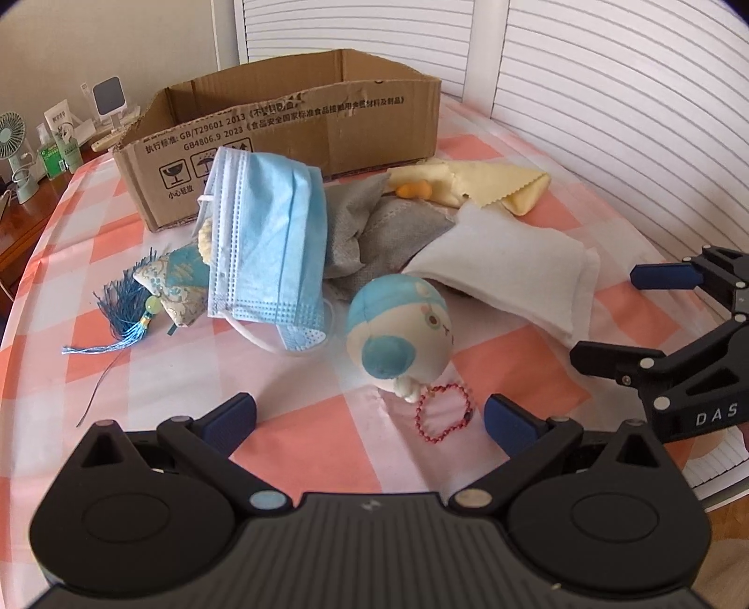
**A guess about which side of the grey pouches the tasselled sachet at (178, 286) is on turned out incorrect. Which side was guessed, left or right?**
Right

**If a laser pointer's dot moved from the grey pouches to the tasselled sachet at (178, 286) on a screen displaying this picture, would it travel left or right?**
Left

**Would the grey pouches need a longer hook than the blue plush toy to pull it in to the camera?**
Yes

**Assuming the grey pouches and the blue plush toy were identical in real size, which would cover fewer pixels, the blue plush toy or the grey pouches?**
The grey pouches

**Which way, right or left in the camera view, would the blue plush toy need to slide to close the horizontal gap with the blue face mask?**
Left

